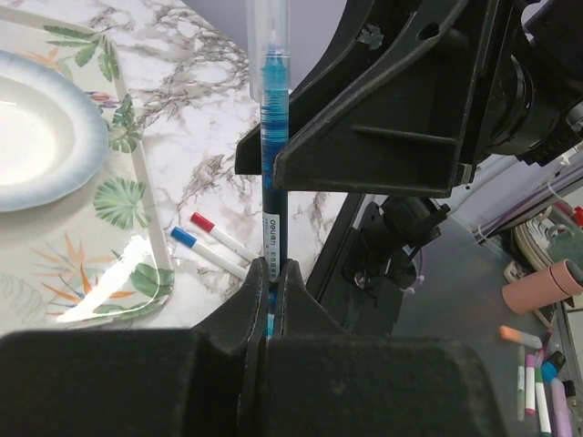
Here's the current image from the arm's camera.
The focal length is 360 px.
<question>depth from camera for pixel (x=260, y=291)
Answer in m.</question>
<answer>I'd say 0.105 m.</answer>
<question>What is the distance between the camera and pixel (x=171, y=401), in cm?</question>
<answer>3.2 cm.</answer>
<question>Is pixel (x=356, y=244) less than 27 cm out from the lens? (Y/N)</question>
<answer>N.</answer>
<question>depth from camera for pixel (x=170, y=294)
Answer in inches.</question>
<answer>15.3 in from the camera.</answer>
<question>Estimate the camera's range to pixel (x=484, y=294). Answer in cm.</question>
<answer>It's about 70.7 cm away.</answer>
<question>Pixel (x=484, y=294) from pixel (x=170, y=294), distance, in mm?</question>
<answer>Straight line: 608 mm.</answer>
